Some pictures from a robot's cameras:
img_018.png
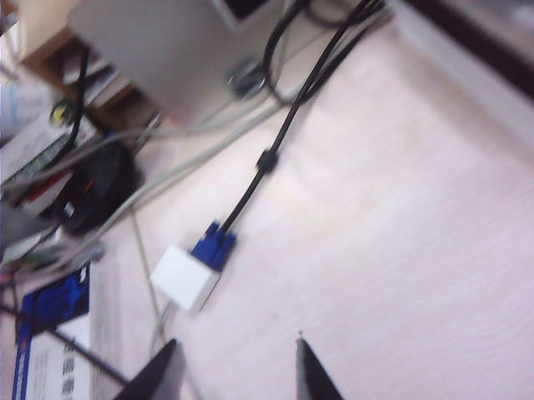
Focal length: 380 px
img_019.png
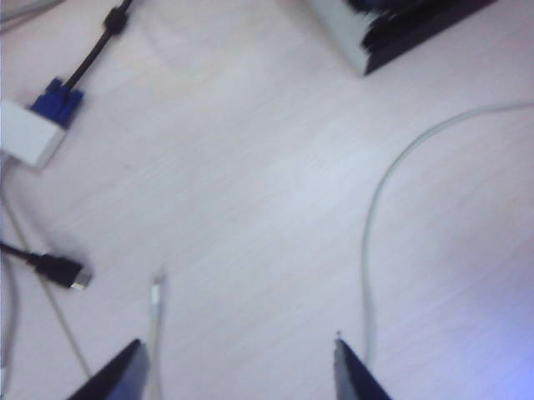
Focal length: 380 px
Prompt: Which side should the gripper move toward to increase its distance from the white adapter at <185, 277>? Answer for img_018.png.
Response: right

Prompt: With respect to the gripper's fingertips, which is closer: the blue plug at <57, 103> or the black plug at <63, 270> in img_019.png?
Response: the black plug

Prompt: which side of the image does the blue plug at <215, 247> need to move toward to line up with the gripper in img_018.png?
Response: right

